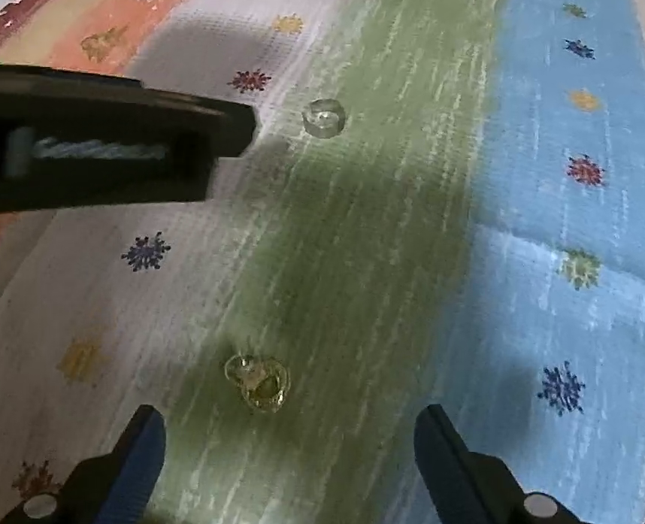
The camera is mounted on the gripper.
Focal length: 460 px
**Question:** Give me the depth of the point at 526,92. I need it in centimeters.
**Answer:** 24.0 centimeters.

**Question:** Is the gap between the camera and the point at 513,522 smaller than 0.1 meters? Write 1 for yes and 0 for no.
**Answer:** 1

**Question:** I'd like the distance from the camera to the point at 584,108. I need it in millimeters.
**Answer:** 235 millimeters.

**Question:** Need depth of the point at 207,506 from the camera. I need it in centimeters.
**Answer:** 15.0 centimeters.

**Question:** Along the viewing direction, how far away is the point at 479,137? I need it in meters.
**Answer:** 0.226 meters.

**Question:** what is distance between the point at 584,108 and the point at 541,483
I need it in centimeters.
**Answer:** 20.9 centimeters.

